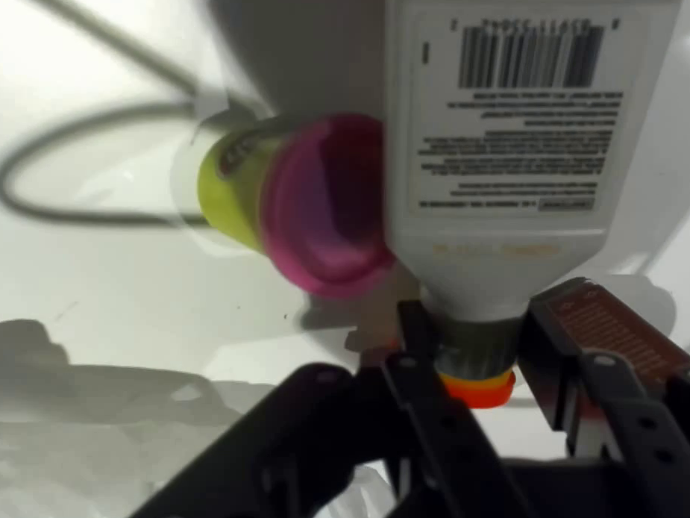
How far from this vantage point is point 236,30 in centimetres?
17.9

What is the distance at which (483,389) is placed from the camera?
0.529 ft

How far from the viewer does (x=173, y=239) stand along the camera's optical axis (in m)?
0.206

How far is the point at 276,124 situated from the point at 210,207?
3.7cm

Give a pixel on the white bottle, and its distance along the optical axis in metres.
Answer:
(503, 147), 0.114 metres

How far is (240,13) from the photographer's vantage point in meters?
0.177

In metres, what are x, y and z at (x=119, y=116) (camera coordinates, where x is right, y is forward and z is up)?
(-0.074, 0.185, 0.047)

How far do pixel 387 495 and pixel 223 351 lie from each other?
11.7 cm

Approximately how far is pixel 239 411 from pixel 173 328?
0.167 feet

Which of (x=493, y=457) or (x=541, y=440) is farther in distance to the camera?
(x=541, y=440)

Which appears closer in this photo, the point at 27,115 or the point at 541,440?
the point at 27,115

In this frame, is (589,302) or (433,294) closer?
(433,294)

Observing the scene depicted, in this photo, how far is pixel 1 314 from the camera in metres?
0.207

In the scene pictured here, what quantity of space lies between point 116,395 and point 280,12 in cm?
16.3

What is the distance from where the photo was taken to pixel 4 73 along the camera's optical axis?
17.4 centimetres

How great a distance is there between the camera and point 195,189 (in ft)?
0.654

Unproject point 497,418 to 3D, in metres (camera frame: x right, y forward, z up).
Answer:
(0.078, 0.274, -0.081)

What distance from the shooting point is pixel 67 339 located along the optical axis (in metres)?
0.216
